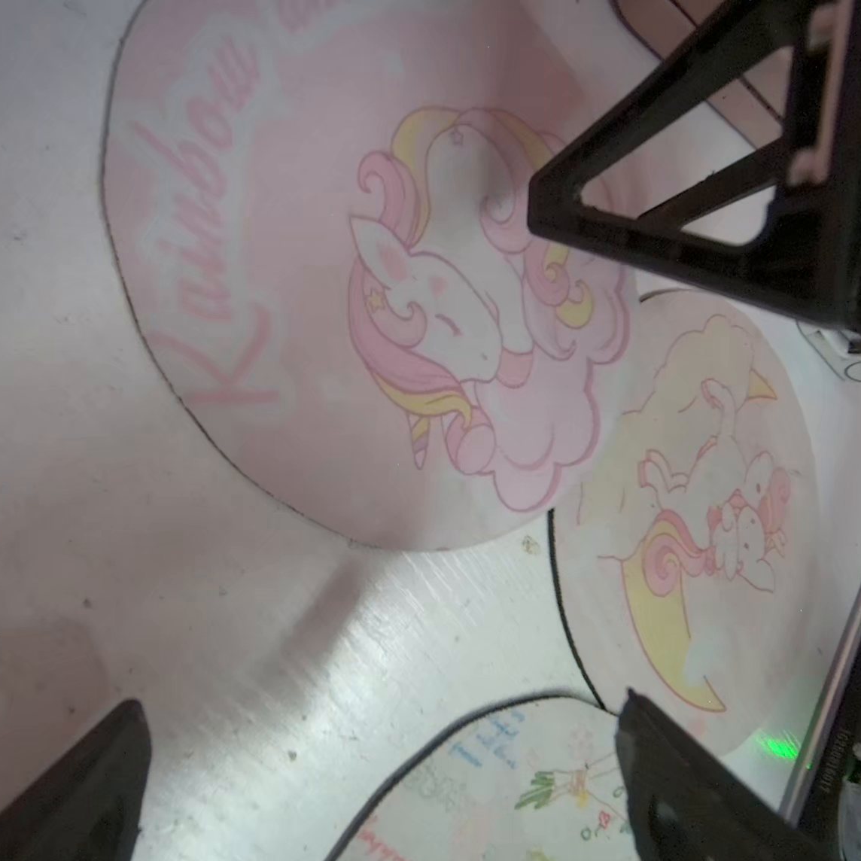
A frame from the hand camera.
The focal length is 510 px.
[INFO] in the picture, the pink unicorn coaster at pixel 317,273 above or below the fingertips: above
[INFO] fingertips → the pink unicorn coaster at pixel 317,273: 4.1 inches
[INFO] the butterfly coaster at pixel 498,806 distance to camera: 6.0 inches
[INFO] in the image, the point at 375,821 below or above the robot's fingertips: below
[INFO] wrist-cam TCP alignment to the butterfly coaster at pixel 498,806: 1.4 inches right; 2.9 inches down
